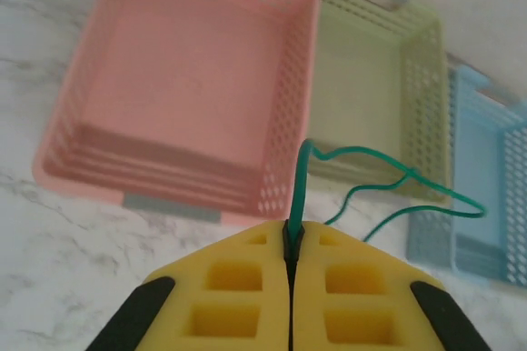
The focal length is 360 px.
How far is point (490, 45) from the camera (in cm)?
58.6
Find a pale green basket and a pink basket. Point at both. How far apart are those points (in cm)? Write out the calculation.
Pale green basket: pixel (380, 85), depth: about 53.6 cm
Pink basket: pixel (183, 109), depth: about 39.1 cm
Difference across the image: about 25.9 cm
Depth difference = 53.6 - 39.1 = 14.5 cm
Straight-line distance = sqrt(difference across the image^2 + depth difference^2) = sqrt(25.9^2 + 14.5^2) = 29.7 cm
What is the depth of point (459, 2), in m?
0.506
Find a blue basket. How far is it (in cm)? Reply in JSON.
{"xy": [500, 132], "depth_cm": 62.6}
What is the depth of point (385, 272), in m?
0.068
